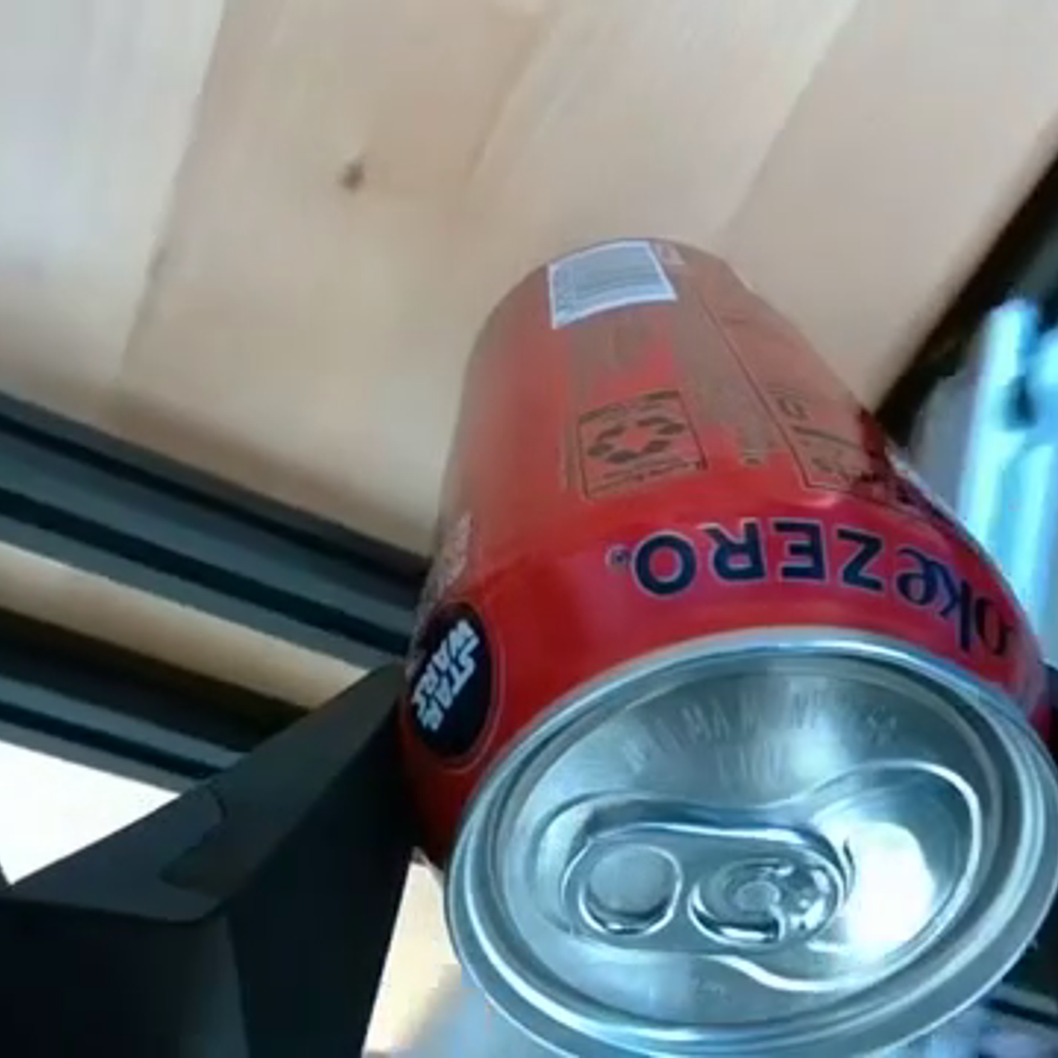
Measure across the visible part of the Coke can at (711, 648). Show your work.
Physical size ≈ 5.4 cm
Opposite edges: (415, 648), (1038, 648)
Apparent size = 1038 − 415 = 623 px
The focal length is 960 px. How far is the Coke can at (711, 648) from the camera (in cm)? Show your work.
Depth = focal length × physical size / apparent size = 960 × 5.4 / 623 = 8.3 cm
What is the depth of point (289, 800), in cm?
7.2
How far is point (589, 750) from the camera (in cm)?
7.5
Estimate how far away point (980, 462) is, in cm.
17.6
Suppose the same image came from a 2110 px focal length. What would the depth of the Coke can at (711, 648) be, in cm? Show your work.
Depth = focal length × physical size / apparent size = 2110 × 5.4 / 623 = 18.3 cm
